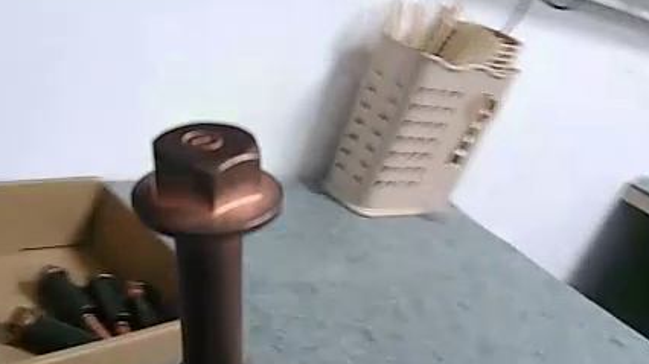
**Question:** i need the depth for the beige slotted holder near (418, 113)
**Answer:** I'd say 0.622 metres.

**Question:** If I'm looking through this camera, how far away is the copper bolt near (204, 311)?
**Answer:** The depth is 0.110 metres.

